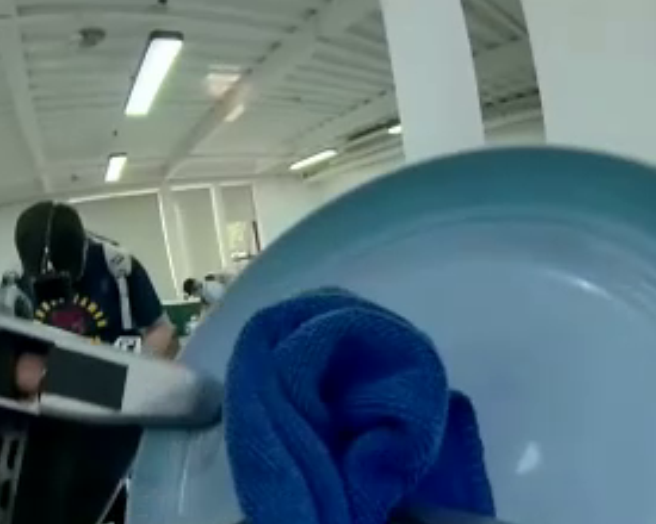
> Give a pixel on the cloth, and its distance along the optical axis in meters. Not visible? Then just say null.
(x=328, y=432), 0.09 meters
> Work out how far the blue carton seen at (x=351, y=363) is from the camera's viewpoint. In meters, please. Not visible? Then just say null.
null
> How much distance lies between the spot at pixel (x=77, y=67) and the spot at pixel (x=580, y=134), point to point? In meters, please.
3.33 meters.
